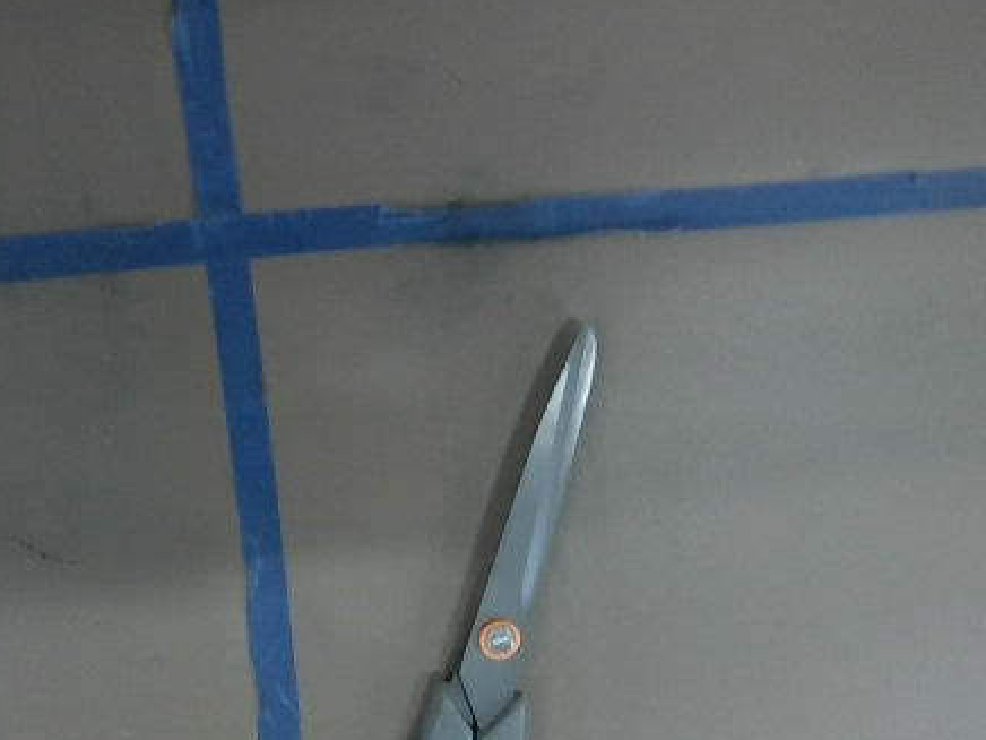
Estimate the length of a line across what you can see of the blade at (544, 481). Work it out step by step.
Physical span ≈ 10.4 cm
Opposite edges: (477, 719), (589, 327)
Span in pixels = √((589 − 477)² + (719 − 327)²) = 408 px
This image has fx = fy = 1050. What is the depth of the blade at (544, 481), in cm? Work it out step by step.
Depth = focal length × physical span ÷ span in pixels = 1050 × 10.4 ÷ 408 = 26.8 cm
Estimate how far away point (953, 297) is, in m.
0.268
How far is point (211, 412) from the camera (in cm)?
25.2
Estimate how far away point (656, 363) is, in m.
0.262
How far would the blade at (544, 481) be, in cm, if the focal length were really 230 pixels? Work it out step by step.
Depth = focal length × physical span ÷ span in pixels = 230 × 10.4 ÷ 408 = 5.9 cm
